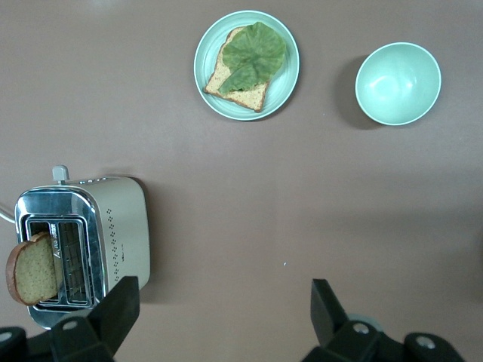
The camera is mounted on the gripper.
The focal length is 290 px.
Does the bread slice @ (31,269) lie left or right of the jaws?
1. right 2. left
Answer: 2. left
Is the toaster @ (94,218) leftward or rightward of the gripper?
1. left 2. right
Answer: 1. left
Would the hand remain short of the bread slice @ (31,269) following a 5 in forward move along its axis?
1. Yes 2. No
Answer: 1. Yes
fingertips to the toaster @ (94,218), forward component along the approach axis only?
1. 11.5 in 2. 6.8 in 3. 19.6 in
Answer: 1. 11.5 in
